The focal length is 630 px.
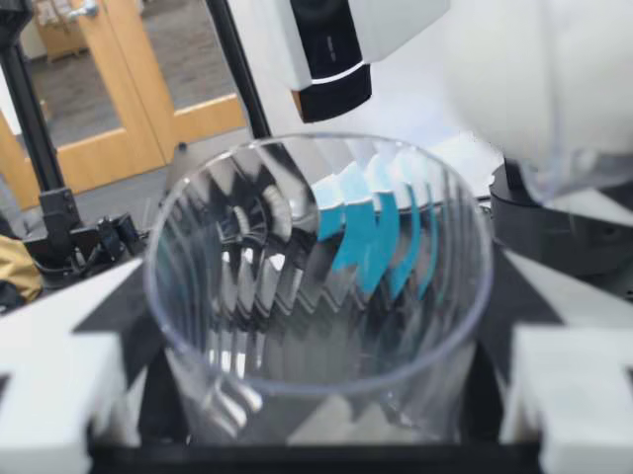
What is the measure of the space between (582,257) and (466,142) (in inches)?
17.74

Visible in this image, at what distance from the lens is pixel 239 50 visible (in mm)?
703

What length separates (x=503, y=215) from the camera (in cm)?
56.8

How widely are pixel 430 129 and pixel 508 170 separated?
1.240 feet

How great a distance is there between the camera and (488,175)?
847mm

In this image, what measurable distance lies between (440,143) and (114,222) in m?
0.501

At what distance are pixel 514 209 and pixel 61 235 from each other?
0.496 metres

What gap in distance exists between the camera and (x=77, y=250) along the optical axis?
0.738 m

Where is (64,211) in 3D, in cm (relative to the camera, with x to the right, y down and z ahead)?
(-28.6, -4.0, 72.3)

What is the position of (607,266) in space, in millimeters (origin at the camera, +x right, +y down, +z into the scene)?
(252, 17, 538)

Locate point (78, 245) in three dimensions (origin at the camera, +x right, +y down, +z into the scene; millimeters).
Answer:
(-272, -1, 730)

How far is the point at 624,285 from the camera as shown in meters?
0.523

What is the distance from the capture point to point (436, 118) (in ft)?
3.067

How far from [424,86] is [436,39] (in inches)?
2.63

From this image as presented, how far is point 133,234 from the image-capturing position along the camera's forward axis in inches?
30.91

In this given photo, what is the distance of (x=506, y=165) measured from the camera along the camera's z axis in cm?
59.0

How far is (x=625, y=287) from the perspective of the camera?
20.50 inches
